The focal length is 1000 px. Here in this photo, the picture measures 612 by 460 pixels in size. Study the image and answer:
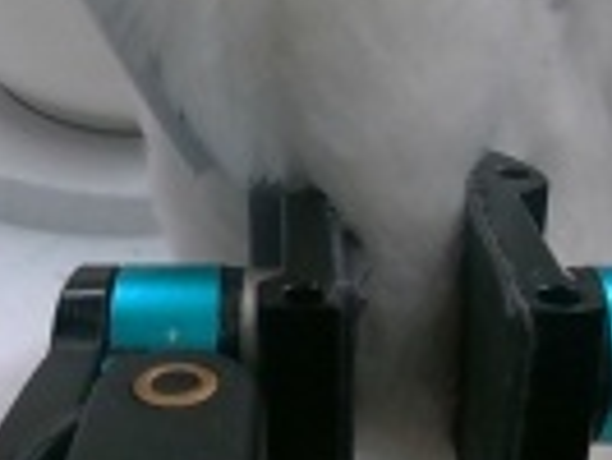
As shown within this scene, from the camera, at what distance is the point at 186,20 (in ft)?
0.335

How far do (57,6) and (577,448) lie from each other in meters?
0.227

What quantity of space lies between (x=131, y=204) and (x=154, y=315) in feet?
0.704

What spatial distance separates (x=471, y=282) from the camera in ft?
0.319

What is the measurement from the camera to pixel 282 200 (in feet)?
0.327

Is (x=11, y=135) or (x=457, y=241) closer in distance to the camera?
(x=457, y=241)

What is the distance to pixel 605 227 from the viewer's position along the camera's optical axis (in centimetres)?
15.2

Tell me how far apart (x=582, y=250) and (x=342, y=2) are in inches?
2.45

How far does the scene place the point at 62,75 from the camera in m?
0.295

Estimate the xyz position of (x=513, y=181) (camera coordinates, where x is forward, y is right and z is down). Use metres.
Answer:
(0.101, 0.021, -0.005)

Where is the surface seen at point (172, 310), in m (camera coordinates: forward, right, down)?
(0.087, -0.012, 0.007)

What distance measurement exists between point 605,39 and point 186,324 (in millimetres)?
84

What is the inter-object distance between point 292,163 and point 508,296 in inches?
1.12

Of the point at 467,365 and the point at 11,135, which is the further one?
the point at 11,135

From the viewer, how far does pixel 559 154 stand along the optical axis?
130 millimetres

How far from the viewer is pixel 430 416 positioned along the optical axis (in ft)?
0.343

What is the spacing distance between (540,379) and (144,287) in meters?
0.035

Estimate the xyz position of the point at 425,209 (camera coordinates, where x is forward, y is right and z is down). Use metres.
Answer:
(0.101, 0.012, -0.002)

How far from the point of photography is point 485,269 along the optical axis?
0.301ft

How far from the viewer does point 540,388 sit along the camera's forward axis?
3.20 inches
